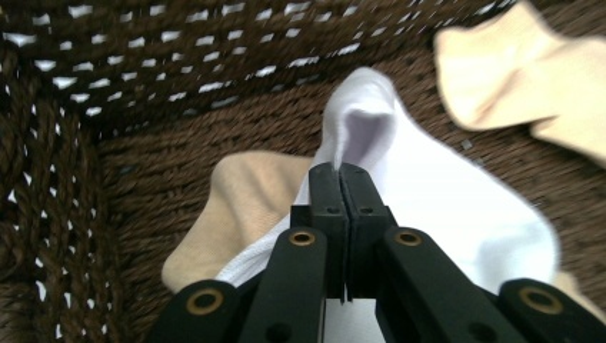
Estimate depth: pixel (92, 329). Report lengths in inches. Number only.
4.2

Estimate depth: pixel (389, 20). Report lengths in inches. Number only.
6.5

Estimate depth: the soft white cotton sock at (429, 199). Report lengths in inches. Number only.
5.7

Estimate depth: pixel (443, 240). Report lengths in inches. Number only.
5.4

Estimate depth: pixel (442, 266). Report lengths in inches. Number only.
2.4

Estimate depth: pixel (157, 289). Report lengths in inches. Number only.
5.5

